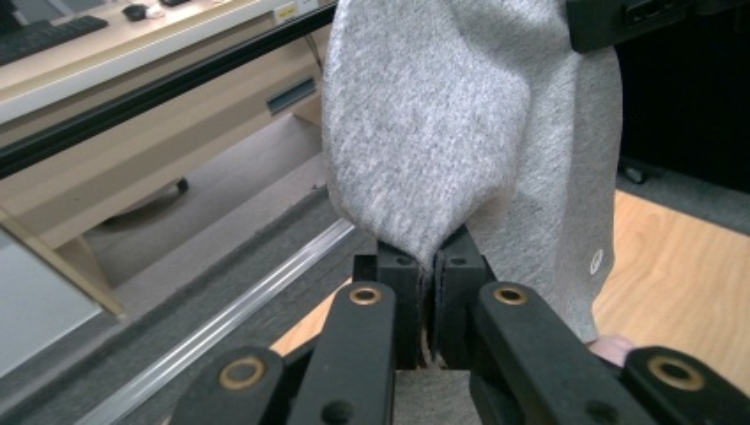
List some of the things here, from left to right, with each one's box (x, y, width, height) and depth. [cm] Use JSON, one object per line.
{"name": "black keyboard", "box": [0, 16, 108, 50], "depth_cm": 107.3}
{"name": "wooden desk", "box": [0, 0, 320, 280], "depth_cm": 104.2}
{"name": "wooden desk", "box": [272, 193, 478, 200], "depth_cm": 42.1}

